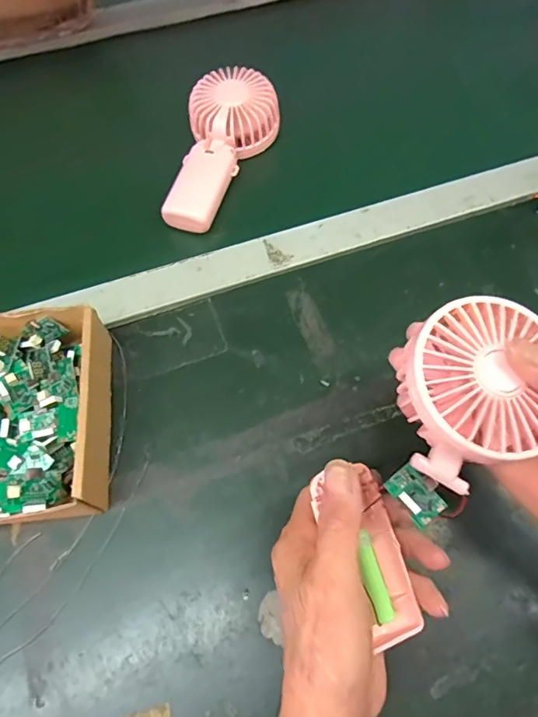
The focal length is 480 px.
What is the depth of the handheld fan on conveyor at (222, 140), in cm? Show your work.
Edge pixels: (244, 67), (203, 233)
Real size ≈ 16.3 cm
Size in the image = √((244 − 203)² + (233 − 67)²) = 171 px
Distance from the camera = focal length × real size / size in the image = 480 × 16.3 / 171 = 45.8 cm
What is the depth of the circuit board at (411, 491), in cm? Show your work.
Edge pixels: (396, 471), (438, 517)
Real size ≈ 3.5 cm
Size in the image = √((438 − 396)² + (517 − 471)²) = 62 px
Distance from the camera = focal length × real size / size in the image = 480 × 3.5 / 62 = 27.1 cm
